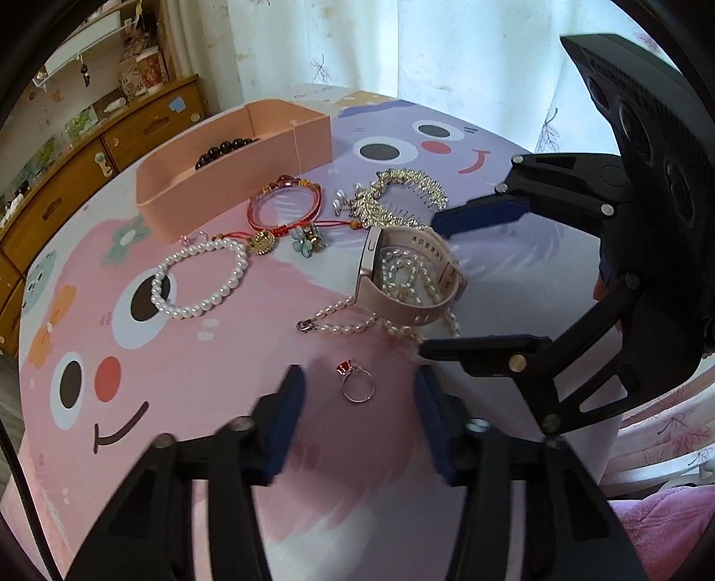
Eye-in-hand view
From the lens, point <574, 403> is about 6.9 cm away.
The range from the camera to point <169, 201> is 16.2 cm.
Comparing how far point <488, 182> and point <483, 116> are from the camera, the nearer is point <488, 182>.
Point <496, 280> has a depth from the camera of 16.5 cm.
The camera is separated from point <268, 275> by 16.8 cm.
In camera coordinates, point <137, 186> has a depth of 17.1 cm.
A string stretched from point <268, 275> to point <488, 182> would measure 21.7 cm.
